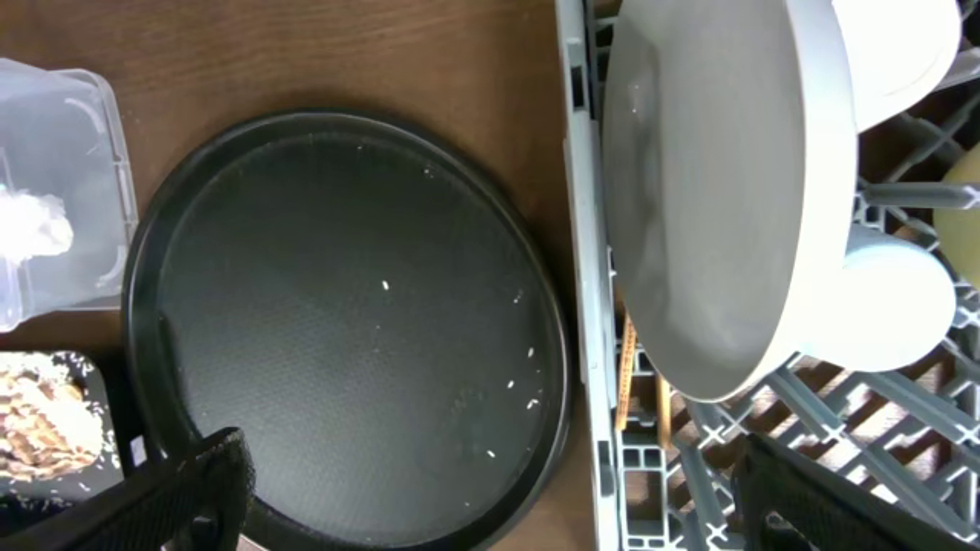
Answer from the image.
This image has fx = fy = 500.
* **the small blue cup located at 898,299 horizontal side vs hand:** right
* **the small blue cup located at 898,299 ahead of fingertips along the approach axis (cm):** 10.8
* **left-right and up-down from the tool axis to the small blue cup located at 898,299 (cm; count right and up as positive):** [16.8, -2.2]
